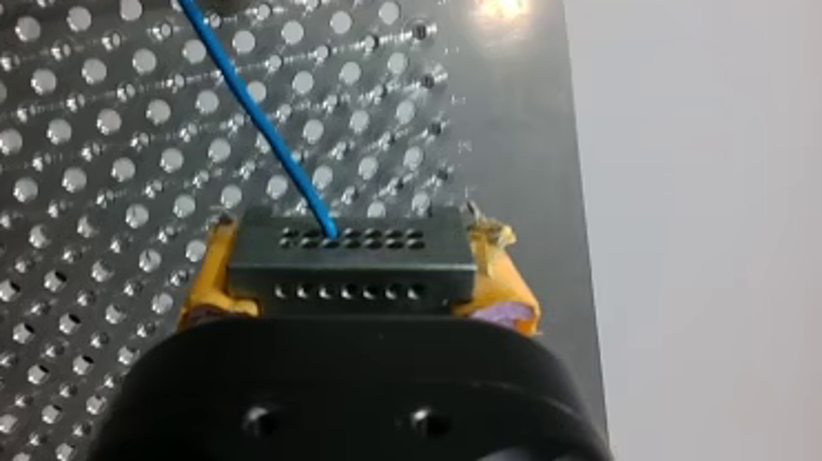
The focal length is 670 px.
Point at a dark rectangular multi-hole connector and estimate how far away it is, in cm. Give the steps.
Position in the image: (395, 269)
Opposite edges: (229, 261), (473, 261)
Apparent size = 473 - 229 = 244 px
Real size ~ 4.3 cm
Distance = focal length * real size / apparent size = 670 * 4.3 / 244 = 11.8 cm
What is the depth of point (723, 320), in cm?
37.3
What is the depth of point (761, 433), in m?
0.395
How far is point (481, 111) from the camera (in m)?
0.311
